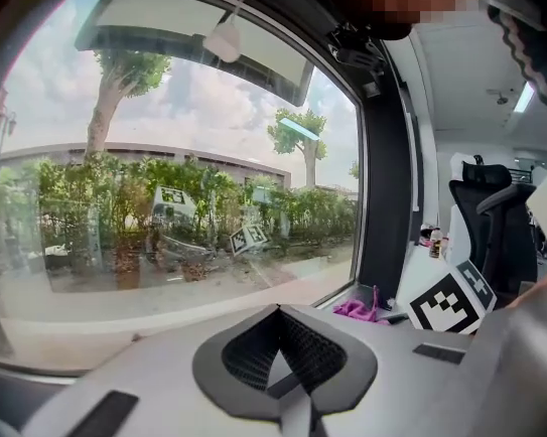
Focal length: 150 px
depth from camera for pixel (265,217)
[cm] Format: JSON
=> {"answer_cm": 22.4}
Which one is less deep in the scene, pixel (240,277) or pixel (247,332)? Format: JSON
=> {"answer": "pixel (247,332)"}
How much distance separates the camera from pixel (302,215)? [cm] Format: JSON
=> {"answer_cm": 26.7}
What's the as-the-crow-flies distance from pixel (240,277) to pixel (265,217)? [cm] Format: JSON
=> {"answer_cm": 9.4}
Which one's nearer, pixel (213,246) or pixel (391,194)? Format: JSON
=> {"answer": "pixel (213,246)"}
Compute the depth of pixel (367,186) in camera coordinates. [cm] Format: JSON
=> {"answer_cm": 38.3}
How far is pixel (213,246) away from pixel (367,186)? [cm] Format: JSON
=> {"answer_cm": 41.2}
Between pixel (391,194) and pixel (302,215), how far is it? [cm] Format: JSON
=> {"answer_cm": 26.4}
